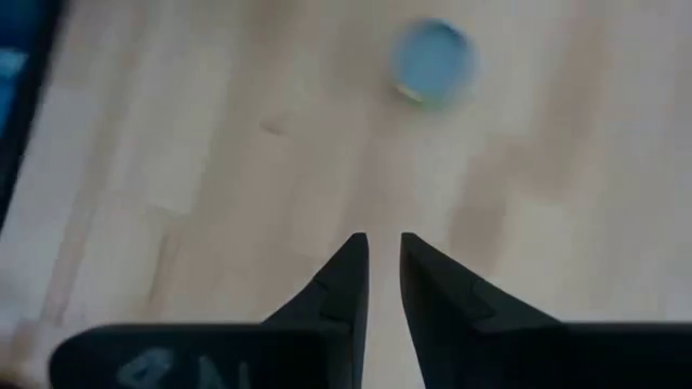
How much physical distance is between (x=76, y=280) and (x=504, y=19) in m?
0.484

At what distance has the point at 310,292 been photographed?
0.068 m

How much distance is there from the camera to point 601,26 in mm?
310

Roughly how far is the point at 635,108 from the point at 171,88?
1.413ft

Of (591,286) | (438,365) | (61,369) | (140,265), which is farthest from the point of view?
(140,265)

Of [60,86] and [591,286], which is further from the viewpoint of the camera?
[60,86]

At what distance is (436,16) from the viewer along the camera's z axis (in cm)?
32.4

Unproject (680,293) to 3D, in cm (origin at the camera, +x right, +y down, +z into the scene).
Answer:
(28.8, 8.7, 29.7)

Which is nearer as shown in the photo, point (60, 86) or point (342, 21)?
point (342, 21)

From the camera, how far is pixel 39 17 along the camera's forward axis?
35.3 centimetres

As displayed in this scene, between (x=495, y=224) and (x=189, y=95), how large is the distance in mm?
314

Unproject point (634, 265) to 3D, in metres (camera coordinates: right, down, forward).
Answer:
(0.252, 0.064, 0.301)

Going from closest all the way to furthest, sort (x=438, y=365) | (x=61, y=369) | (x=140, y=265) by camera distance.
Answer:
(x=61, y=369) < (x=438, y=365) < (x=140, y=265)

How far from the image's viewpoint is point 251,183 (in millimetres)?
333

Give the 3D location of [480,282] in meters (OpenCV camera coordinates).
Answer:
(0.029, 0.019, 0.074)

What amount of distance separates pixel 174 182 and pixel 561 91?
371 millimetres

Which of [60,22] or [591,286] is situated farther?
[60,22]

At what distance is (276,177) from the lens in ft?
1.087

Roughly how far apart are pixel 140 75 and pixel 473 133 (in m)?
0.329

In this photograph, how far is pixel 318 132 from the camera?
1.080 feet

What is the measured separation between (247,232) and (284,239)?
1.46 inches

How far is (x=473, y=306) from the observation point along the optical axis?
62 mm

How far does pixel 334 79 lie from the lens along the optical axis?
1.080ft
